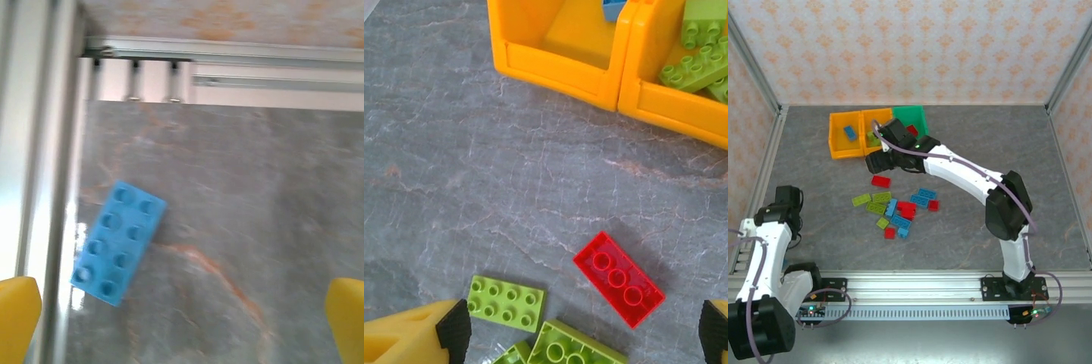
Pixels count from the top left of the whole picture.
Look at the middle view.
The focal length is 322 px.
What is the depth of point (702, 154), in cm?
25.3
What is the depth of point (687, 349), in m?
0.224
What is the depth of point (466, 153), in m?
0.306
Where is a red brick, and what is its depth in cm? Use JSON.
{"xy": [618, 280], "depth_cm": 22.8}
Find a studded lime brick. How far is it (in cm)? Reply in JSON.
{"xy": [507, 302], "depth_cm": 25.3}
